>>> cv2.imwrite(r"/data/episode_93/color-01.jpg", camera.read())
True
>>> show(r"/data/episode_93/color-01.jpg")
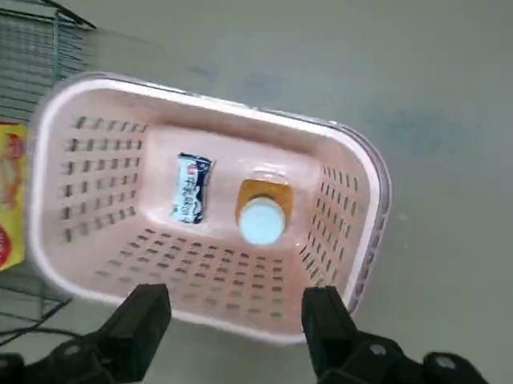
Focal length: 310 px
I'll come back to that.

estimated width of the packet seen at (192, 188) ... 4.0 centimetres
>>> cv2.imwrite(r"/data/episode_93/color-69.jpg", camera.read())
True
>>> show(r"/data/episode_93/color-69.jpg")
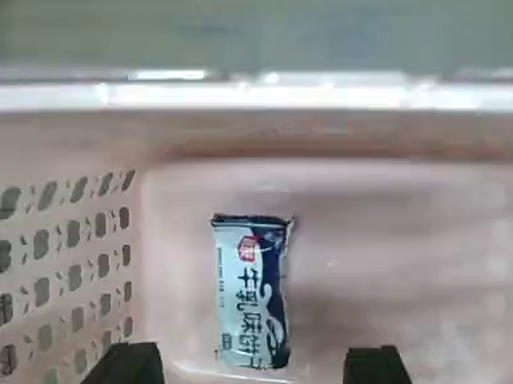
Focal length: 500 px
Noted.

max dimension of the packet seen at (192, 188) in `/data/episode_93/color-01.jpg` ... 9.0 centimetres
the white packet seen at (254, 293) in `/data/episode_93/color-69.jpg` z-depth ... 28.3 centimetres
